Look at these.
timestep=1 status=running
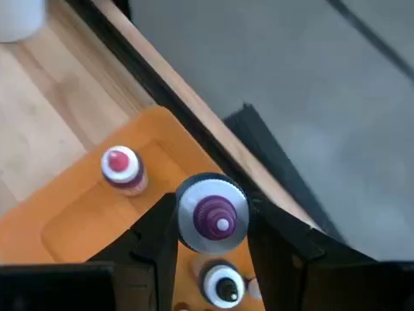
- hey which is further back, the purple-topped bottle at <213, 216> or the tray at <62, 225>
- the tray
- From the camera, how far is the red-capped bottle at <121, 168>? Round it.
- 20 cm
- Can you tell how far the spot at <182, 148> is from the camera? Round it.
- 31 cm
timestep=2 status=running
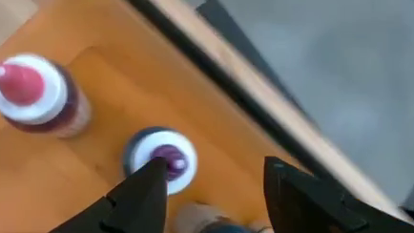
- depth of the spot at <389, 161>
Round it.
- 126 cm
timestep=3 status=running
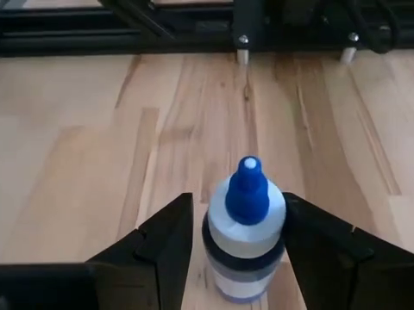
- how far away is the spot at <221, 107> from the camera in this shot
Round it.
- 26 cm
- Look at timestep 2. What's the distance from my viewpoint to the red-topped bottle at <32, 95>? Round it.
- 11 cm
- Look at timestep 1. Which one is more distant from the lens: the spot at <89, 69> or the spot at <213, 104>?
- the spot at <213, 104>
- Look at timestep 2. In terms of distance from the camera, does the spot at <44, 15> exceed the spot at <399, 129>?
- nope
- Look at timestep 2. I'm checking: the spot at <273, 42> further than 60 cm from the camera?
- yep
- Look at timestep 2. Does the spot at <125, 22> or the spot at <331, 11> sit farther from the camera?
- the spot at <331, 11>
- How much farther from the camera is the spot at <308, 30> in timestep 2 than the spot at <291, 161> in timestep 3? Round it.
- 100 cm
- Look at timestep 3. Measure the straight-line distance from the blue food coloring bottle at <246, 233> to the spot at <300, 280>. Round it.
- 2 cm
